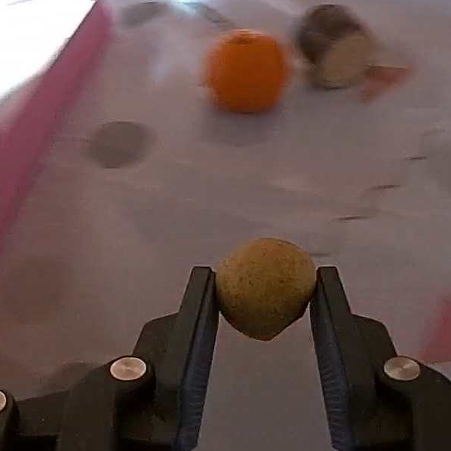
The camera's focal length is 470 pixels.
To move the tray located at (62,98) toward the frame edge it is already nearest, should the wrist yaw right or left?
right
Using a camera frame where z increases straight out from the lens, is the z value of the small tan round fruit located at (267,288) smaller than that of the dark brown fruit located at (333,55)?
yes
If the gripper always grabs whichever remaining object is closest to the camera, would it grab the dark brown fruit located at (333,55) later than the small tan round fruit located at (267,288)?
yes
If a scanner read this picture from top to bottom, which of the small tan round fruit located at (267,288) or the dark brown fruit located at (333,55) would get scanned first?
the dark brown fruit
